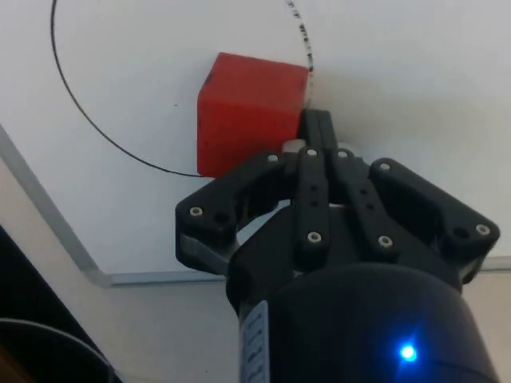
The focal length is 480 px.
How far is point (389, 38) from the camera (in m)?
0.25
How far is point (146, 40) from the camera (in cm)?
27.0
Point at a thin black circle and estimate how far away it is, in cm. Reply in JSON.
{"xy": [105, 137], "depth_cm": 32.3}
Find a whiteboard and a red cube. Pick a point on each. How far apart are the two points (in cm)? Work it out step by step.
Whiteboard: at (412, 79), depth ≈ 25.9 cm
Red cube: at (251, 97), depth ≈ 23.3 cm
Difference in the image plane ≈ 8.6 cm
Depth difference = 25.9 - 23.3 = 2.6 cm
Distance = √(difference in the image plane² + depth difference²) = √(8.6² + 2.6²) = 9.0 cm
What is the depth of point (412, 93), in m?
0.27
